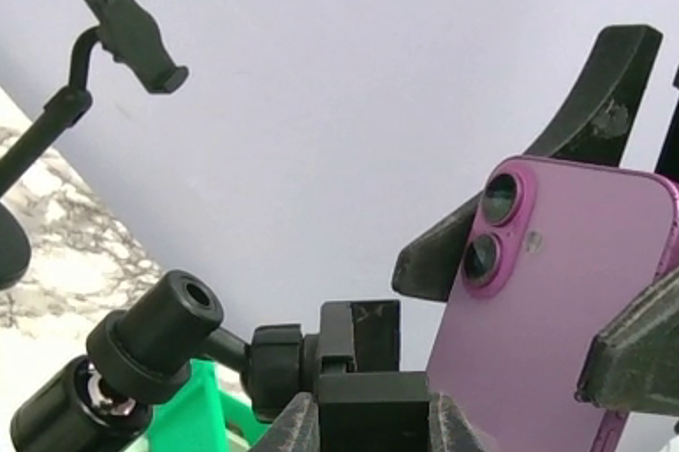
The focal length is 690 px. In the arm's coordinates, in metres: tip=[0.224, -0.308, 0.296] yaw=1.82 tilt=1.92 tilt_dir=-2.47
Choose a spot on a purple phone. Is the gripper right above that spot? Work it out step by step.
Purple phone: at (570, 236)
Going straight down, the gripper lands at: (375, 410)
Gap right in the picture ≈ 0.008 m
Gap up in the picture ≈ 0.031 m
Picture right, in the arm's axes = (cos(yaw), sin(yaw)) = (cos(1.82), sin(1.82)) = (-0.247, 0.969)
Picture up, in the arm's axes = (-sin(yaw), cos(yaw)) = (-0.969, -0.247)
Move = gap right · picture right + gap up · picture up = 0.008 · (-0.247, 0.969) + 0.031 · (-0.969, -0.247) = (-0.032, 0.000) m
Target = tip + move = (0.224, -0.308) + (-0.032, 0.000) = (0.192, -0.308) m
Length of the move = √((-0.032)² + 0.000²) = 0.032 m
Lined up (within 0.02 m)? 0.032 ≥ 0.02, so no
